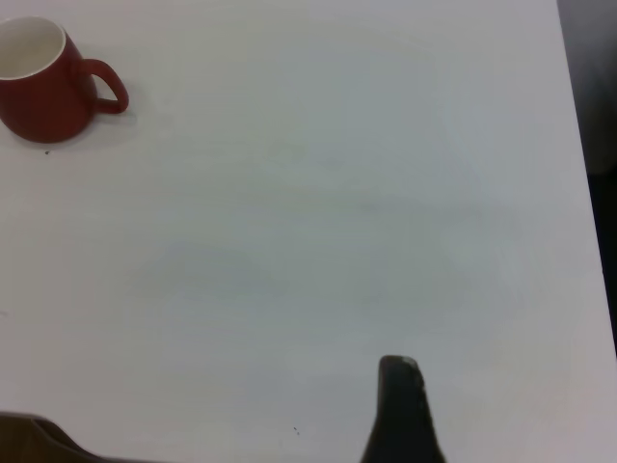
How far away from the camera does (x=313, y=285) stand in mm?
508

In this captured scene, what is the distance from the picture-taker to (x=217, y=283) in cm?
50.8

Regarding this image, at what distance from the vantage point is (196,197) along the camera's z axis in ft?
1.804

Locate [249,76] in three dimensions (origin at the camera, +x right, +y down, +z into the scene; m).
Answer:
(-0.057, -0.169, 0.623)

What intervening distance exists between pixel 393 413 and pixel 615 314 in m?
0.542

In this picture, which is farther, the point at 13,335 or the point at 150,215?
the point at 150,215

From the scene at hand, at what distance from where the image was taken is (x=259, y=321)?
0.491 meters

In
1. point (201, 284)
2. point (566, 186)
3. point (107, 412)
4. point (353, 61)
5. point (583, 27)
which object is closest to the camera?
point (107, 412)

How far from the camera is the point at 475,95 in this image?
0.613m

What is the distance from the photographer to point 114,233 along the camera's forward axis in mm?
530

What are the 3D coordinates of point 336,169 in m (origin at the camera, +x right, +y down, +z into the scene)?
(0.033, -0.065, 0.567)

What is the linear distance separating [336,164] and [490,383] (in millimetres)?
242

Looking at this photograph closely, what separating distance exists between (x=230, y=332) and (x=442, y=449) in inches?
7.42

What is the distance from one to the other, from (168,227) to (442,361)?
26.6 cm

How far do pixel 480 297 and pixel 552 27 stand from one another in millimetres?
352

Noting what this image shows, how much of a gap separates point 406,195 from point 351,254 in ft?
0.273

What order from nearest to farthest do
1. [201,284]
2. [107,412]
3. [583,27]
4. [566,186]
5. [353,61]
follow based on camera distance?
[107,412] → [201,284] → [566,186] → [353,61] → [583,27]

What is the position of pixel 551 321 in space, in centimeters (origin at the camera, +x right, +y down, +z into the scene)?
(20.8, 7.1, 49.4)

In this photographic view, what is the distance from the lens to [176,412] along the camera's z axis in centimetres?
45.5

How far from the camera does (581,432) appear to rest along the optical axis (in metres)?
0.451

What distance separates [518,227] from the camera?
1.765 feet

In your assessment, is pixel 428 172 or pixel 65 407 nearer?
pixel 65 407

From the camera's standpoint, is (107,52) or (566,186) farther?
(107,52)
